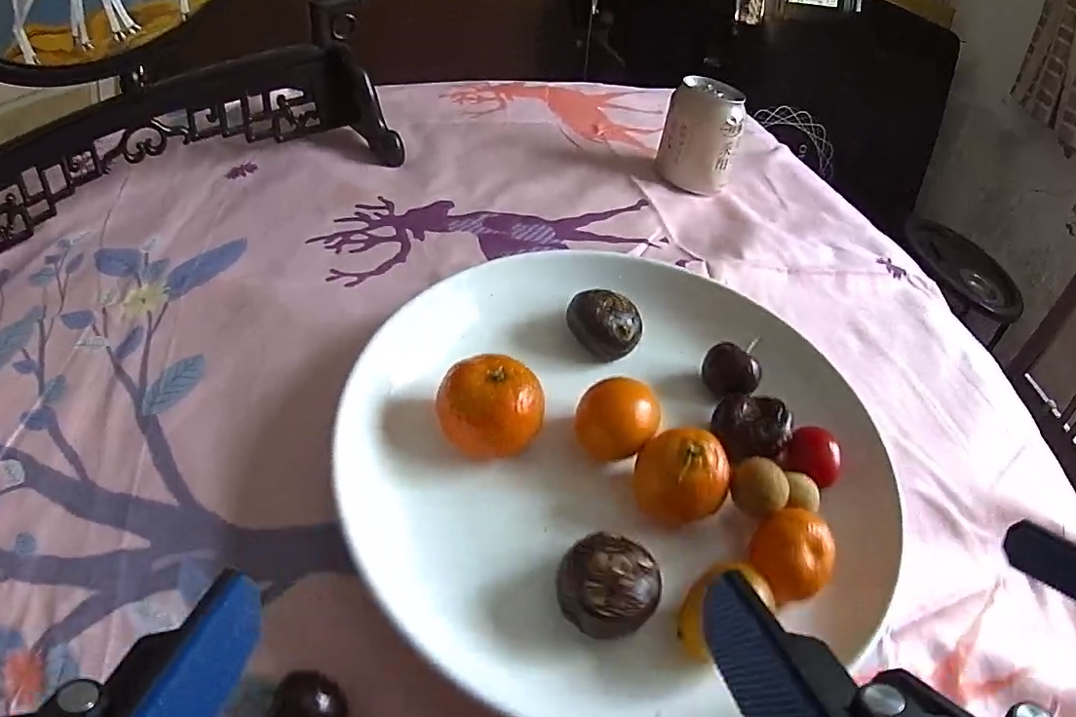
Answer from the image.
[request] How wide is the orange fruit at pixel (x=486, y=399), for grasping purposes? No need to be exact.
[reply] 4 cm.
[request] How far apart are the orange fruit at pixel (x=486, y=399) and the dark wrinkled round fruit at pixel (x=611, y=580) in real space, point to point?
a: 9 cm b: 17 cm
[reply] a: 9 cm
[request] ok so the dark wrinkled round fruit at pixel (x=611, y=580) and the orange fruit at pixel (x=486, y=399), which one is further away from the camera in this shot
a: the dark wrinkled round fruit b: the orange fruit
[reply] b: the orange fruit
